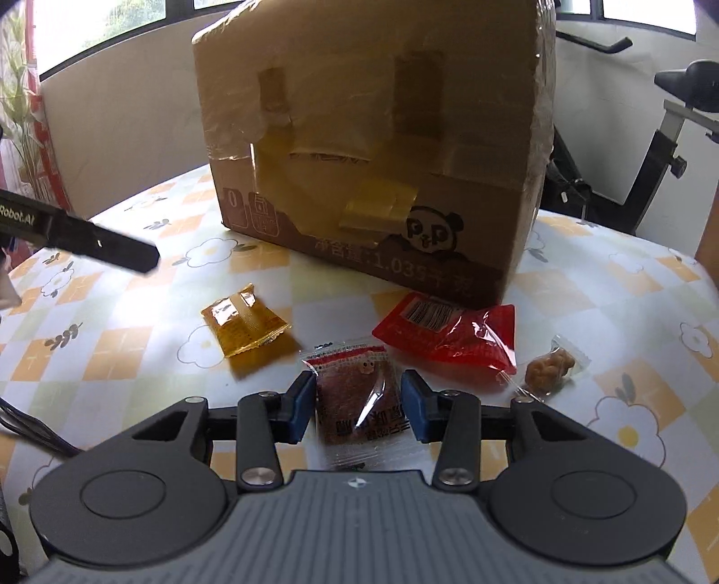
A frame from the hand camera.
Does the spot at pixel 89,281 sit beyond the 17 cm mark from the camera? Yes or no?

Yes.

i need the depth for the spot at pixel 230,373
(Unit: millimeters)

184 mm.

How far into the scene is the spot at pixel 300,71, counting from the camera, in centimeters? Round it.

18 cm.

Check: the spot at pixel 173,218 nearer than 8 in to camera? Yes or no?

No.

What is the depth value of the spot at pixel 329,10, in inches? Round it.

6 in.

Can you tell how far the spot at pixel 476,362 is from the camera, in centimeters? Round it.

17 cm.

